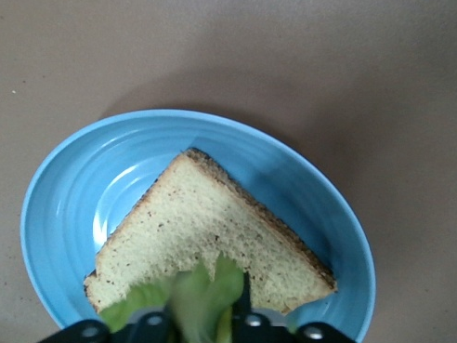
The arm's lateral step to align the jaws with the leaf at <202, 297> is 0.3 centimeters to the left.
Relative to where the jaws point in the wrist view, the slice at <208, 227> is 2.4 centimeters up.
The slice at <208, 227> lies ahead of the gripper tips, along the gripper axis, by 2.6 centimeters.
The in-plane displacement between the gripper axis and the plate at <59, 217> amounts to 9.0 centimeters to the left and 2.4 centimeters up.
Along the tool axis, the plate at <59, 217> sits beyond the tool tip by 4.3 centimeters.
